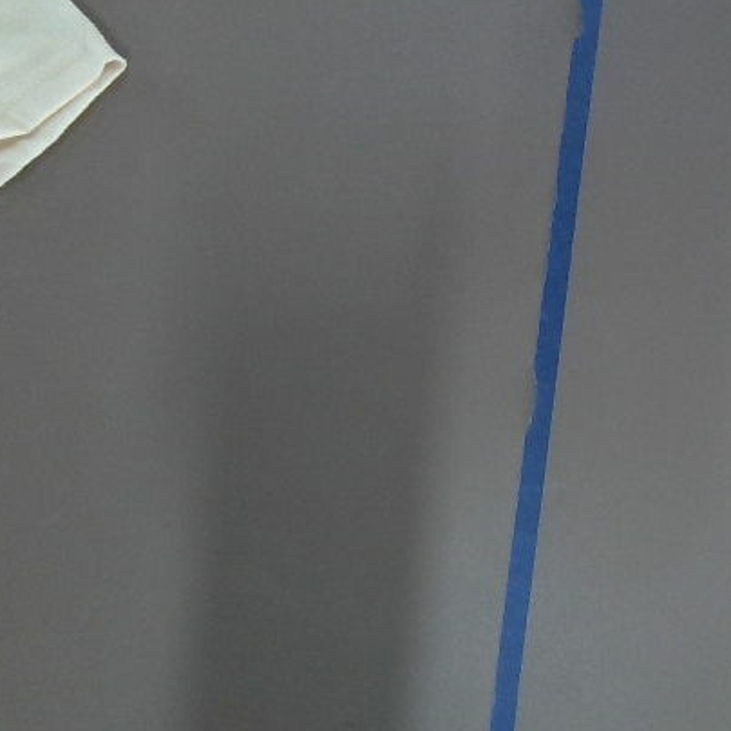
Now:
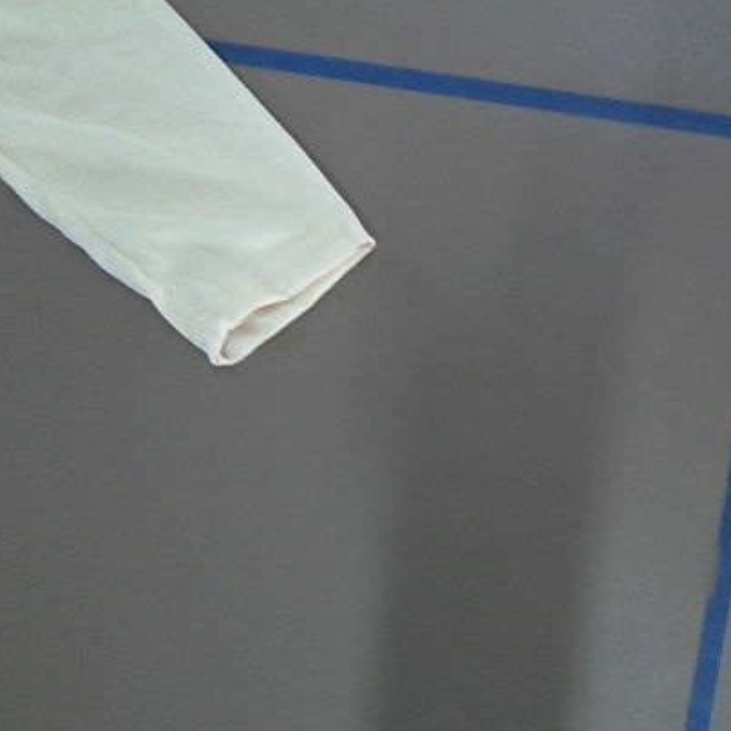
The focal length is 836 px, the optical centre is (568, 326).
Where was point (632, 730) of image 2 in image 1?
[453, 579]
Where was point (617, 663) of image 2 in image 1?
[434, 510]
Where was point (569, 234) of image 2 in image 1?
[351, 44]
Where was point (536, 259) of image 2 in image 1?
[315, 75]
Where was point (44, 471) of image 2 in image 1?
out of view
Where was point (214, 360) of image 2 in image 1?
out of view
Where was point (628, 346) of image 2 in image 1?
[426, 168]
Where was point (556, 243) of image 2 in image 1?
[337, 55]
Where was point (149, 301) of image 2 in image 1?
out of view
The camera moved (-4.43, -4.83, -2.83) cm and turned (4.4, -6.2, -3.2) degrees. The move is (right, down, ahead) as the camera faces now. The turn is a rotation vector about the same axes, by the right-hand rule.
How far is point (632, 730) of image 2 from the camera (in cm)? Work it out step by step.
Match in image 1: (453, 579)
Lens distortion: small
Without the rotation = (453, 579) rotated by (-4.4, 6.2, 3.2) degrees = (526, 643)
Shift in x = 526 − 632 = -106 px
Pixels from centre = 526 − 568 = -42 px
Depth = (focal length × move right − pixels from centre × move ahead) / shift = (836 × (-4.43) − (-42) × (-2.83)) / (-106) = (-3703.48 − 118.86) / (-106) = -3822.34 / (-106) = 36.1 cm
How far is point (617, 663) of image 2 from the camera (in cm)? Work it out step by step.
Match in image 1: (434, 510)
Lens distortion: small
Without the rotation = (434, 510) rotated by (-4.4, 6.2, 3.2) degrees = (512, 571)
Shift in x = 512 − 617 = -105 px
Pixels from centre = 512 − 568 = -56 px
Depth = (focal length × move right − pixels from centre × move ahead) / shift = (836 × (-4.43) − (-56) × (-2.83)) / (-105) = (-3703.48 − 158.48) / (-105) = -3861.96 / (-105) = 36.8 cm
